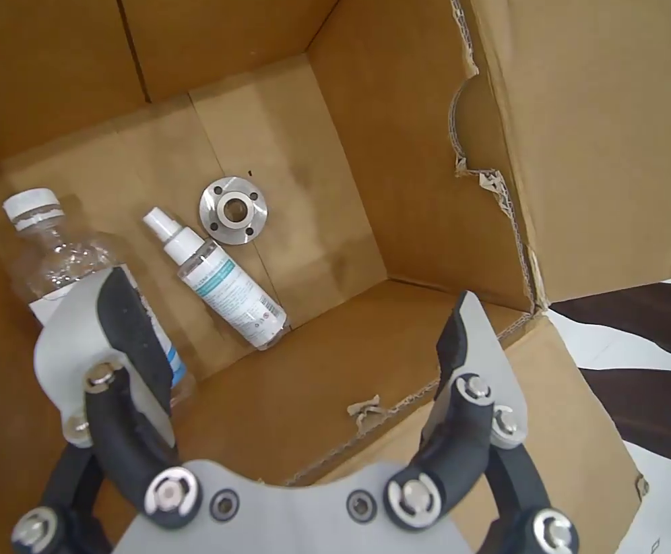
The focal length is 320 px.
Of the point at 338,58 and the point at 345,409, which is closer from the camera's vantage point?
the point at 345,409

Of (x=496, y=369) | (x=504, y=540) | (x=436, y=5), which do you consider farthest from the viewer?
(x=436, y=5)

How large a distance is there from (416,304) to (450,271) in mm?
36

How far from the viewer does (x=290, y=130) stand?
27.7 centimetres

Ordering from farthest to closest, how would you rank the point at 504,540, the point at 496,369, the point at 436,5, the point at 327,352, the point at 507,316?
the point at 327,352, the point at 507,316, the point at 436,5, the point at 496,369, the point at 504,540

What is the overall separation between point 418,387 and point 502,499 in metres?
0.104

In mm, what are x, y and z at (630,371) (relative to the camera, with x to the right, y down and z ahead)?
(674, 216, 767)

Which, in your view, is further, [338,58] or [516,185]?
[338,58]

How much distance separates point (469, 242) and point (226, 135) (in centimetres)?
20.3

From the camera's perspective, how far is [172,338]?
0.247 metres

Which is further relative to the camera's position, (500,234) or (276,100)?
(276,100)

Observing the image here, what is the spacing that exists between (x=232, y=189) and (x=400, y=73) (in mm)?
144

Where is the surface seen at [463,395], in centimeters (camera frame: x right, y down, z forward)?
(3.1, 2.9, 8.1)

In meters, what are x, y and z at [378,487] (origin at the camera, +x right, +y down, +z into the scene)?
(0.008, 0.038, 0.059)

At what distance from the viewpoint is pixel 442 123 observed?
197mm

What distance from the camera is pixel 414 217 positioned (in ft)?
0.830

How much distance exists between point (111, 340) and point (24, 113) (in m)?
0.182

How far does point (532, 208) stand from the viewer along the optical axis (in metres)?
0.181

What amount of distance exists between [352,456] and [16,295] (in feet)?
0.798

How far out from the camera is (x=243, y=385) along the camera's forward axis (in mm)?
235

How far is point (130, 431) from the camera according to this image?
64 mm

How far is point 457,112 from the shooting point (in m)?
0.186

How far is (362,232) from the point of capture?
30.9 cm
